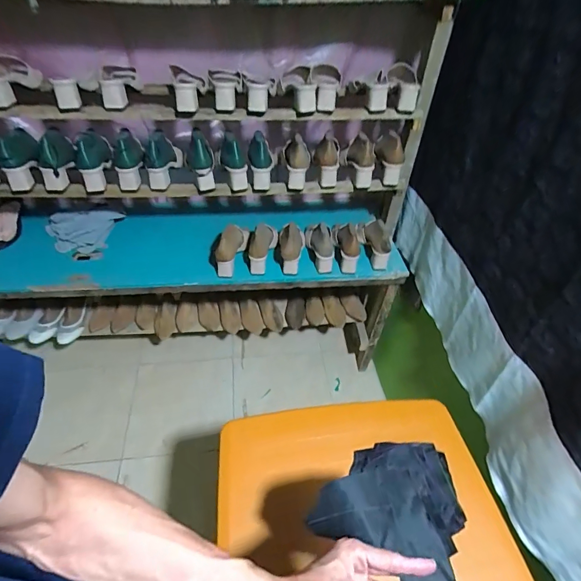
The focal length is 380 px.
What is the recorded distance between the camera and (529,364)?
74.1cm

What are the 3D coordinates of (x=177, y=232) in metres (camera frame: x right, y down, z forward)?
(-0.412, -0.212, 1.387)

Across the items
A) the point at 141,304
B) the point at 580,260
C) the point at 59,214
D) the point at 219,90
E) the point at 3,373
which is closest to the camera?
the point at 3,373

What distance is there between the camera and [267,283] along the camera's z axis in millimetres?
1204

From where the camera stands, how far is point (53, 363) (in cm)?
163.7

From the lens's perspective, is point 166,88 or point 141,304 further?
point 141,304

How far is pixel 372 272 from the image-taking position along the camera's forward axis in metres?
1.251

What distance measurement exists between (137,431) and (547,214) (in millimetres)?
1528

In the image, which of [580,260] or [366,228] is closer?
[580,260]

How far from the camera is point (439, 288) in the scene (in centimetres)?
110.7

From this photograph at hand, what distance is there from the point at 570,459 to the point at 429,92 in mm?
975

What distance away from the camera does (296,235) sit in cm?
120.2

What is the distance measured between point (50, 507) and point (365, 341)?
1.358 meters

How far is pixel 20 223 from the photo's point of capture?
127.7 cm

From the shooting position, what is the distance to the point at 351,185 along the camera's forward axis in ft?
3.822

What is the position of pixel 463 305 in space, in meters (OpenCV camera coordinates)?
(0.442, 0.039, 0.976)

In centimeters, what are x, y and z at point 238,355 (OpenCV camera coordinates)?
(-24.3, 30.2, 177.2)

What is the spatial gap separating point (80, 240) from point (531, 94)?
1281mm

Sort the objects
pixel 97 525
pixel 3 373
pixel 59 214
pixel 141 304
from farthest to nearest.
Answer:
pixel 141 304, pixel 59 214, pixel 97 525, pixel 3 373

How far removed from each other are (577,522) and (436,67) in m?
1.070

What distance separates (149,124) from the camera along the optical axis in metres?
1.106

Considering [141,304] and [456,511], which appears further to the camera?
[141,304]

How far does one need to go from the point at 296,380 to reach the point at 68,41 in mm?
1370
